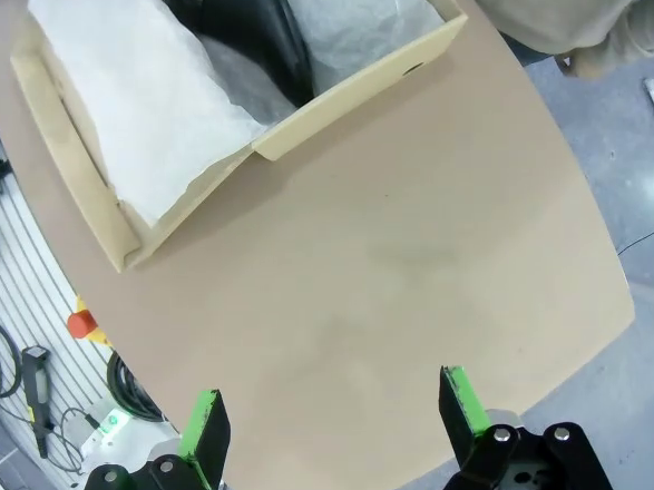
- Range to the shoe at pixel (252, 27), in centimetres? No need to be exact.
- Roughly 32 cm.
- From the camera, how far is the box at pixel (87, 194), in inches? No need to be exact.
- It's about 16 in away.
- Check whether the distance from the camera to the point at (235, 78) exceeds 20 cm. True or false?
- true
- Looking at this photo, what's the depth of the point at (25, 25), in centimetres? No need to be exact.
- About 40 cm from the camera.
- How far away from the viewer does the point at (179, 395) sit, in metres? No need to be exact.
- It's about 0.45 m away.
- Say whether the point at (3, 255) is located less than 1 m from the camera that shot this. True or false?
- true
